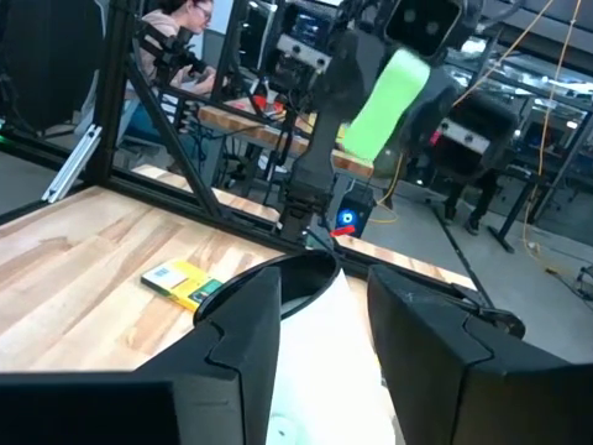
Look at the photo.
(1) Is the distance from the camera to the spot at pixel 236,187 greater than the distance to the spot at pixel 554,245? Yes or no?
Solution: no
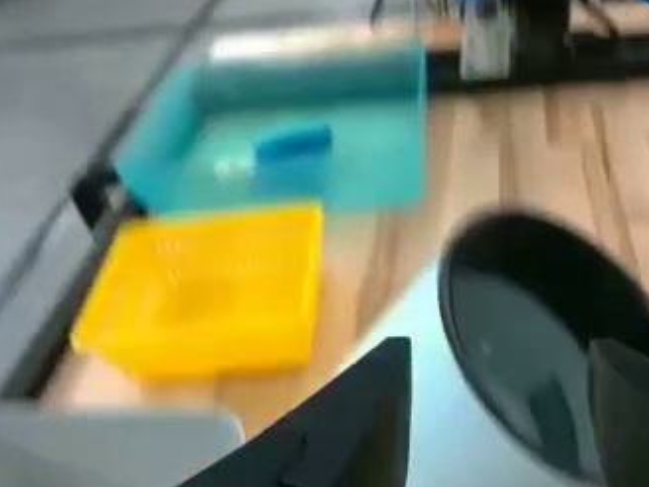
(2) Is the distance from the camera to the spot at pixel 497,323 greater than the distance to the spot at pixel 390,242? Yes or no?
Solution: no
